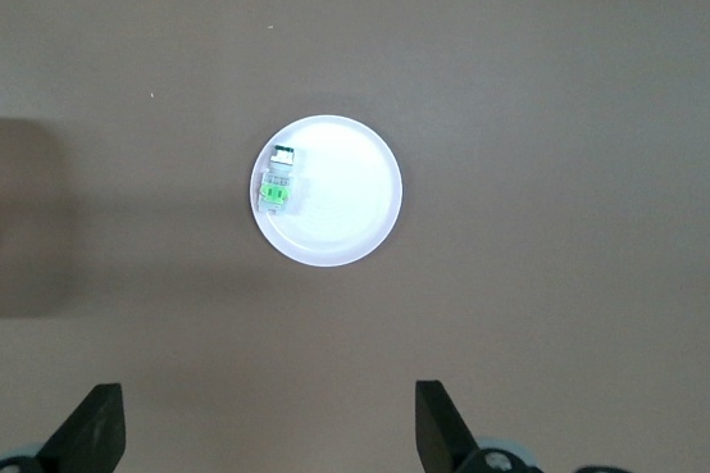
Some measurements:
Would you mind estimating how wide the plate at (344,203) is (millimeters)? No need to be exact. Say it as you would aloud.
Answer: one hundred eighty-five millimetres
